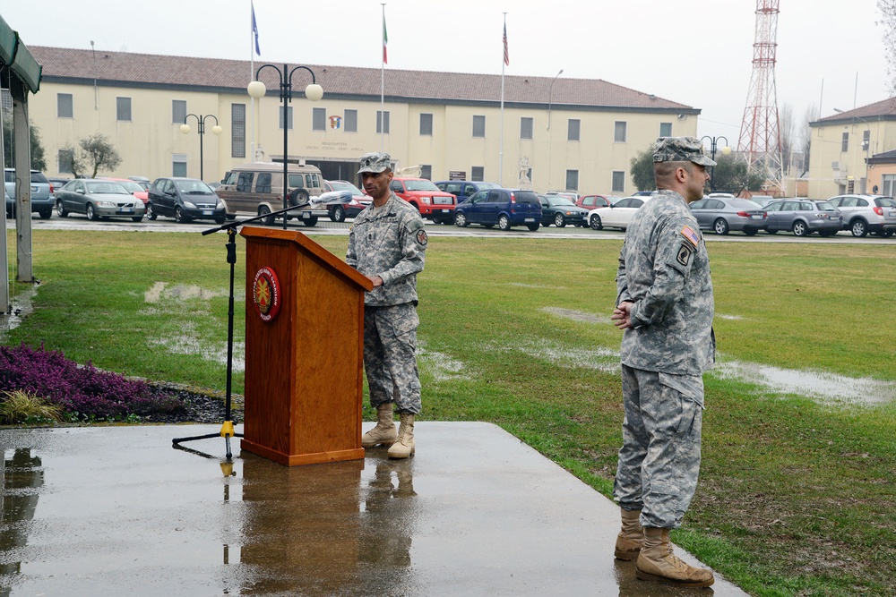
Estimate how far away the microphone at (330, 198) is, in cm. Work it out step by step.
Edges: (309, 199), (352, 196)
Actual size across the view ≈ 37.5 cm
Apparent size = √((352 − 309)² + (199 − 196)²) = 43 px
Focal length ≈ 980 px
Distance from the camera = focal length × actual size / apparent size = 980 × 37.5 / 43 = 854.7 cm
